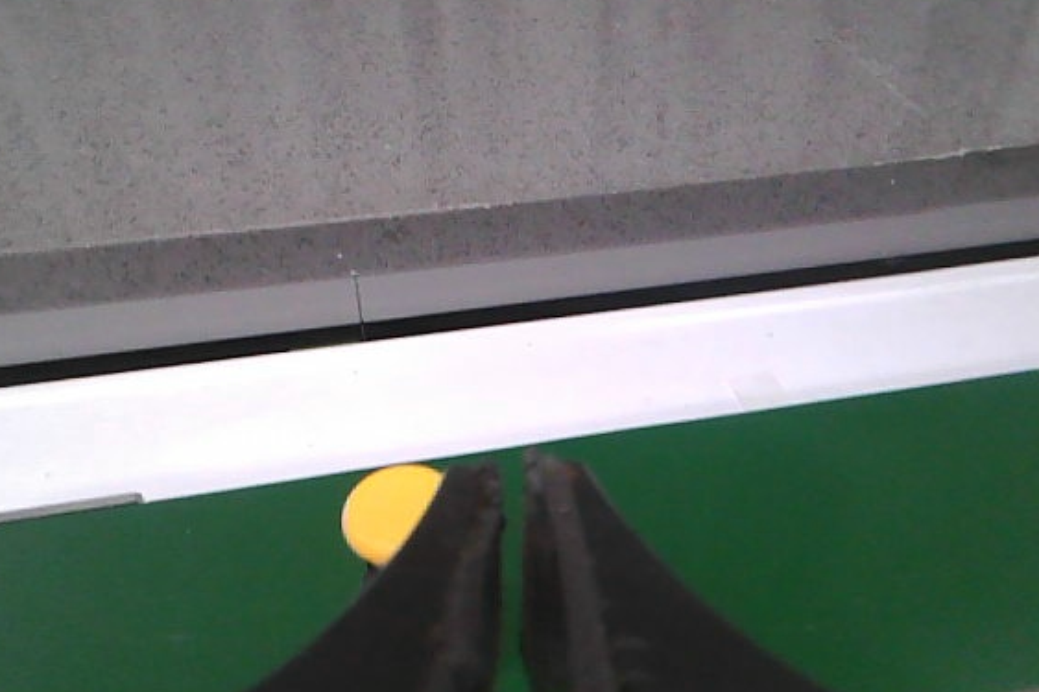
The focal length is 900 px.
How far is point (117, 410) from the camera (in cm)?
52.4
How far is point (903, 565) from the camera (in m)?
0.358
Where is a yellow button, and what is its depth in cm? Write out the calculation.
Position in the image: (386, 504)
Opposite edges: (355, 551), (412, 465)
Apparent span = √((412 - 355)² + (551 - 465)²) = 103 px
Actual span ≈ 4.1 cm
Depth = focal length × actual span / apparent span = 900 × 4.1 / 103 = 35.8 cm
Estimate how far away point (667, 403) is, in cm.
52.4
